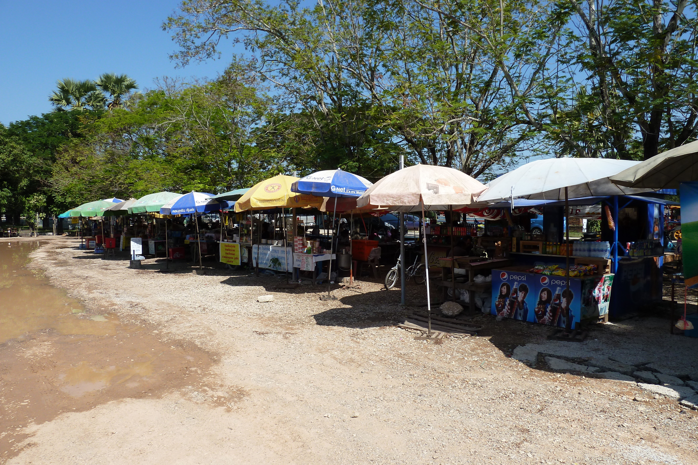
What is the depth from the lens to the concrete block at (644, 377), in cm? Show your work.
Edges: (632, 373), (659, 380)
Real size parallel to the image plane ≈ 32.0 cm
Apparent size = √((659 − 632)² + (380 − 373)²) = 28 px
Focal length ≈ 430 px
Distance = focal length × real size ÷ apparent size = 430 × 32.0 ÷ 28 = 491.4 cm
